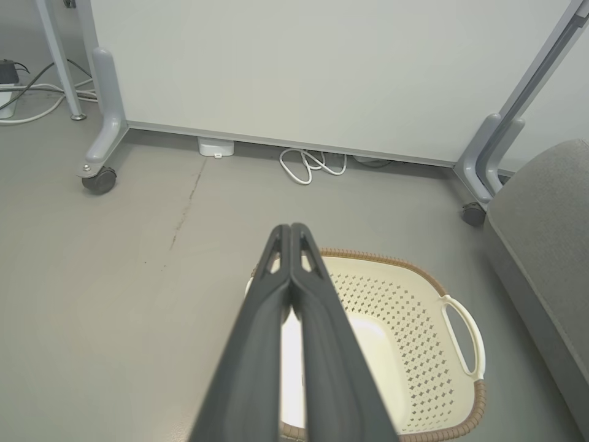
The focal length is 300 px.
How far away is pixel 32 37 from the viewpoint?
1152mm

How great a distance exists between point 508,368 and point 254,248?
532 mm

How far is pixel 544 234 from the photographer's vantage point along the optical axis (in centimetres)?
51.2

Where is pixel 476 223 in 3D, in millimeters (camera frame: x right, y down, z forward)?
(500, 6, 810)

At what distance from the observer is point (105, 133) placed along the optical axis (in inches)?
26.98

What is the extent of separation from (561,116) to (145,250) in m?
1.09

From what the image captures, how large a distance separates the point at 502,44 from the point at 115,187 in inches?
36.70

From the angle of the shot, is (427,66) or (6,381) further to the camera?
(427,66)

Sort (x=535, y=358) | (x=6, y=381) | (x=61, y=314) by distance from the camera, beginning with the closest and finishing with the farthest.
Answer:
1. (x=6, y=381)
2. (x=61, y=314)
3. (x=535, y=358)

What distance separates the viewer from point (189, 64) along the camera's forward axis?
64.6cm

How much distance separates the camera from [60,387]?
415mm

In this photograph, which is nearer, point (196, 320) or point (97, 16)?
point (196, 320)

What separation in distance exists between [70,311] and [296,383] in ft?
1.25

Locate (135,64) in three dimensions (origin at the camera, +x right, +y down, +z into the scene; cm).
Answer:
(-34.7, -34.4, 64.1)

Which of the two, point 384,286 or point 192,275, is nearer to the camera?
point 384,286

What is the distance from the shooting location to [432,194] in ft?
2.88

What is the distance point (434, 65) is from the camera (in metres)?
0.67

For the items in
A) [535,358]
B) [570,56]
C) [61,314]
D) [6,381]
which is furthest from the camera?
[570,56]

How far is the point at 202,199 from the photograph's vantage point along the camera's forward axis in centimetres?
70.6

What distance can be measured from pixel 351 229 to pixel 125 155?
0.60 meters

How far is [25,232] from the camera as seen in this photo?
1.870ft

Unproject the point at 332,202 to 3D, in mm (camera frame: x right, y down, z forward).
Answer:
(101, -48, 777)

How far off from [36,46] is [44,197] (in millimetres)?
906
